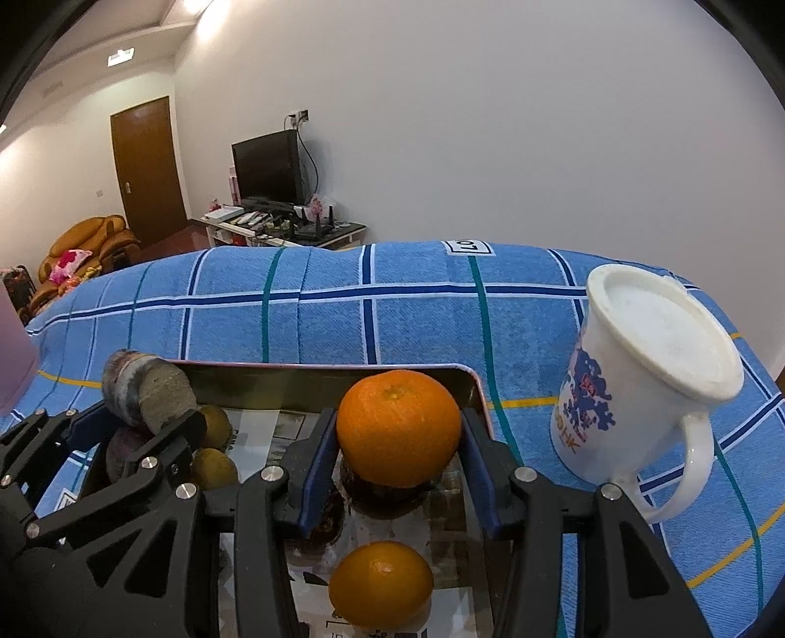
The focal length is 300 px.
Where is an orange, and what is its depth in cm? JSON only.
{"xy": [399, 428], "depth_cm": 9.2}
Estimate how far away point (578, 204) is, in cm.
79.6
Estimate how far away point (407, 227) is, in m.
1.308
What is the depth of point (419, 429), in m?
0.093
